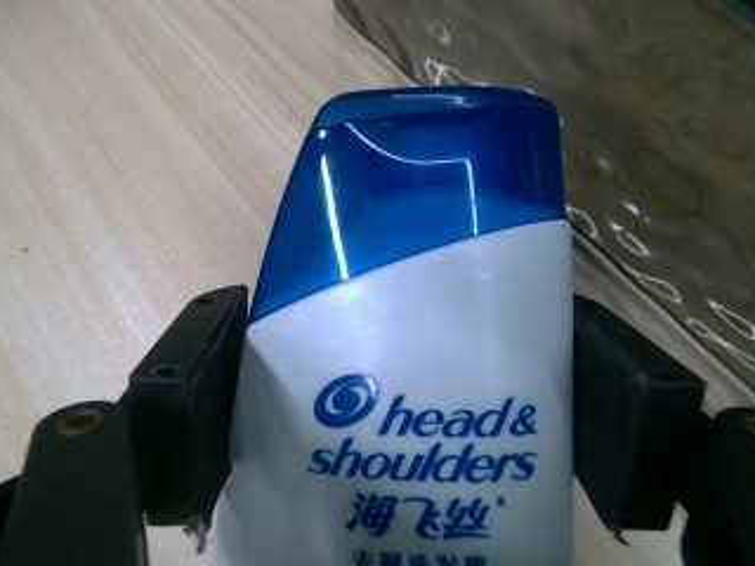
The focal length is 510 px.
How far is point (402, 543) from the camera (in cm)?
7.8
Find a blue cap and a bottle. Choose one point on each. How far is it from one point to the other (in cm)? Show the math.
Blue cap: pixel (428, 166), depth ≈ 7.6 cm
Bottle: pixel (404, 413), depth ≈ 7.6 cm
Offset in the image plane ≈ 3.7 cm
Depth offset = 7.6 − 7.6 = 0.0 cm
Total distance = √(offset in the image plane² + depth offset²) = √(3.7² + 0.0²) = 3.7 cm
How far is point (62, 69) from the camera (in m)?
0.172
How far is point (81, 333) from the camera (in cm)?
14.9
